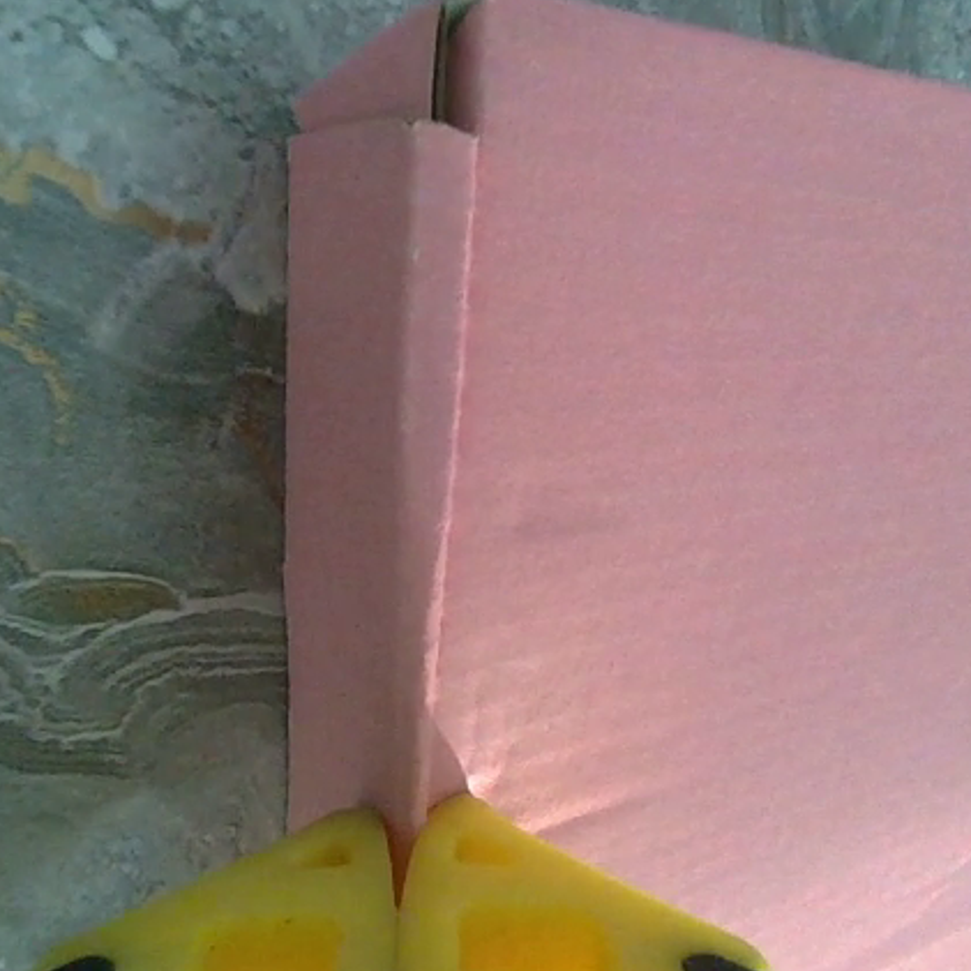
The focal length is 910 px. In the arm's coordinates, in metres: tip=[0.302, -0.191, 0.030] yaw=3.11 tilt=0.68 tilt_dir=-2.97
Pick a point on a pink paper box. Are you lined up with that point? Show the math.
Pink paper box: pixel (695, 358)
Spot straight below the gripper: (294, 783)
Error right in the picture ≈ 0.036 m
Error up in the picture ≈ 0.049 m
Picture right, in the arm's axes = (cos(yaw), sin(yaw)) = (cos(3.11), sin(3.11)) = (-1.000, 0.032)
Picture up, in the arm's axes = (-sin(yaw), cos(yaw)) = (-0.032, -1.000)
Move = error right × picture right + error up × picture up = 0.036 × (-1.000, 0.032) + 0.049 × (-0.032, -1.000) = (-0.038, -0.048) m
Goal = tip + move = (0.302, -0.191) + (-0.038, -0.048) = (0.264, -0.239) m
Length of the move = √((-0.038)² + (-0.048)²) = 0.061 m
Lined up (within 0.02 m)? 0.061 ≥ 0.02, so no
